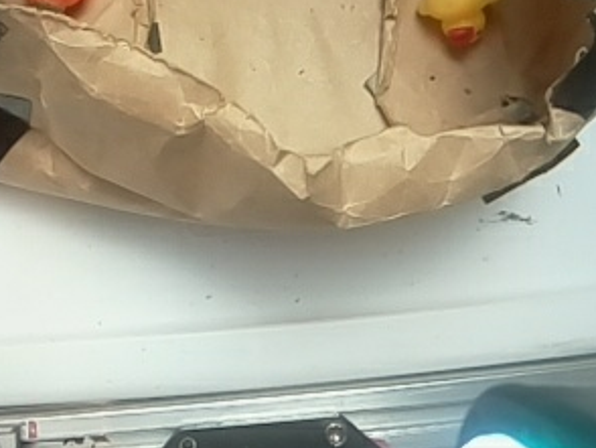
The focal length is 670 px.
the surface at column 282, row 207 observed depth:
18.9 centimeters
the surface at column 436, row 430 depth from viewpoint:
29.7 centimeters
the surface at column 73, row 61 observed depth:
17.3 centimeters
the surface at column 428, row 386 or the surface at column 276, row 165 in front:
The surface at column 276, row 165
